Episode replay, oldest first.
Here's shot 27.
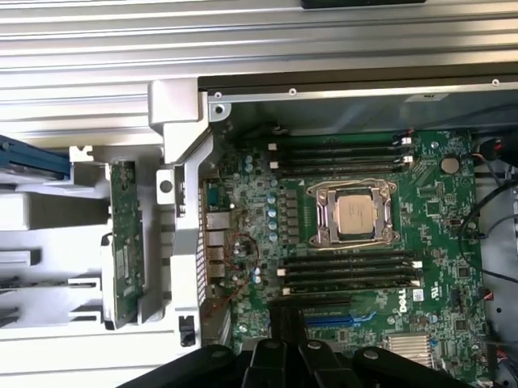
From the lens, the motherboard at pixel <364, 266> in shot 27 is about 13.9 in away.
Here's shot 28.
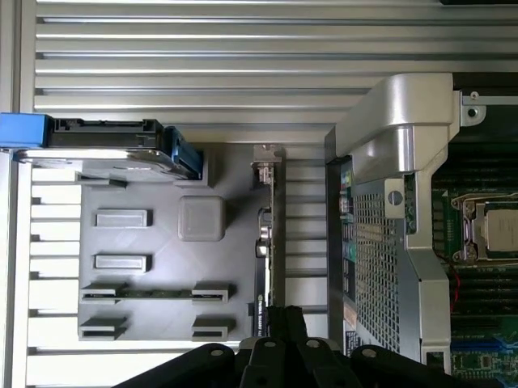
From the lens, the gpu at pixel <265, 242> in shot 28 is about 10.5 in away.
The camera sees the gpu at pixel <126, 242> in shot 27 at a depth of 12.4 in.
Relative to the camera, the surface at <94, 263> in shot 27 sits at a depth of 14.6 in.
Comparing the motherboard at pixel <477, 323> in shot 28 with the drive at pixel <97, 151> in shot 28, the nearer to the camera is the drive.
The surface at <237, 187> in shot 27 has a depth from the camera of 14.2 in.
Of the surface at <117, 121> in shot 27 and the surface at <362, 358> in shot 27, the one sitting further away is the surface at <117, 121> in shot 27.
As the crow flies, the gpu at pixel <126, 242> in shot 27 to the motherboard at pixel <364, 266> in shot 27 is 10.0 in.
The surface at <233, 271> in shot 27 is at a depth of 14.0 in.
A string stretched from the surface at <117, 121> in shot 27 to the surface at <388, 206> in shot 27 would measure 13.1 in.
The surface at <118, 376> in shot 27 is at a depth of 14.6 in.
